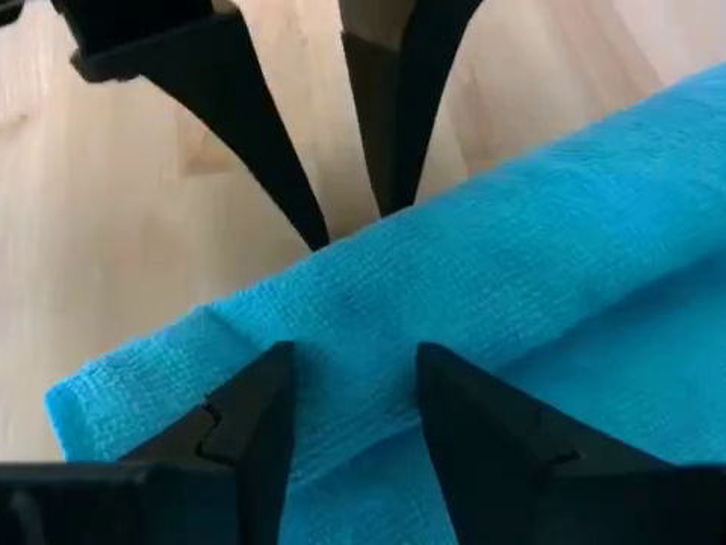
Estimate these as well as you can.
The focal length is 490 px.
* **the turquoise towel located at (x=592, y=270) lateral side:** right
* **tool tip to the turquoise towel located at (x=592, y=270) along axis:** 0.012 metres
